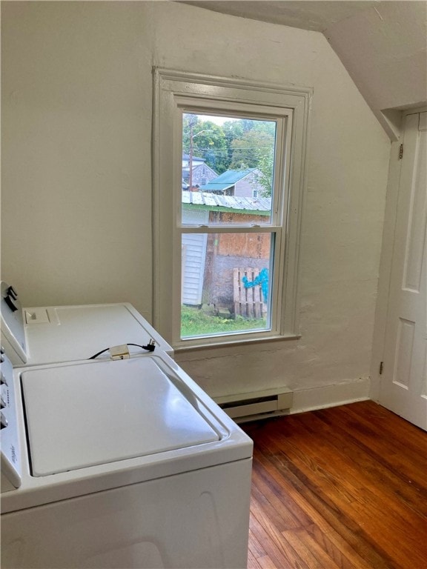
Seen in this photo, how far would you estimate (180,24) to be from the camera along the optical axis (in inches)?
87.9

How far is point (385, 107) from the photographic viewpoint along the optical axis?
2.69 metres

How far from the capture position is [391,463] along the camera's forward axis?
7.90 ft

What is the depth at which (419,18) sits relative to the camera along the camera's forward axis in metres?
2.08

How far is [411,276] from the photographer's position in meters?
2.82

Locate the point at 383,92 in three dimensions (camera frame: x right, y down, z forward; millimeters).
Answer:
(1004, -1135, 2609)

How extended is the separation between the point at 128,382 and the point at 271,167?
182cm

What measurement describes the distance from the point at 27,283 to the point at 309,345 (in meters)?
1.78

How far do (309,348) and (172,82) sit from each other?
1.82 meters

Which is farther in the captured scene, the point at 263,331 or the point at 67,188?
the point at 263,331

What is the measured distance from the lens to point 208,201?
2.53 metres

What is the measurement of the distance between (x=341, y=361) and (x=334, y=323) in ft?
0.95

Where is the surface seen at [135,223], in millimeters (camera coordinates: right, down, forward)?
(-410, -321, 2318)

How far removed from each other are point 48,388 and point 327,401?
2.30 meters

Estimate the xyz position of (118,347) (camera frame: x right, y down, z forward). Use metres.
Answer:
(-0.31, 0.20, 1.44)

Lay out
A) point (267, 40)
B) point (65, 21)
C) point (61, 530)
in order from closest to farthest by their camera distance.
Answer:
point (61, 530) → point (65, 21) → point (267, 40)

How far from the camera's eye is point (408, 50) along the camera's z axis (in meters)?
2.28

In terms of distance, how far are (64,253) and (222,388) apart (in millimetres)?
1232

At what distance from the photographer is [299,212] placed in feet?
8.82

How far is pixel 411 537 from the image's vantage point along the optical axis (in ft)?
6.20

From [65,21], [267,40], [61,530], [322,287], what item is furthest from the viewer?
[322,287]

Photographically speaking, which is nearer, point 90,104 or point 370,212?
point 90,104
